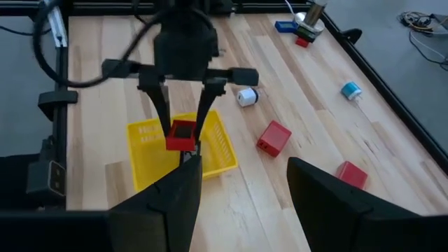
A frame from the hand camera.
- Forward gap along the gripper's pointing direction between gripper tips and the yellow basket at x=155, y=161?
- 24.4 cm.
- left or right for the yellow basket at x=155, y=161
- Left.
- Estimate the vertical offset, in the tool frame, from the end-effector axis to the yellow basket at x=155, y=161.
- Down 13.3 cm.
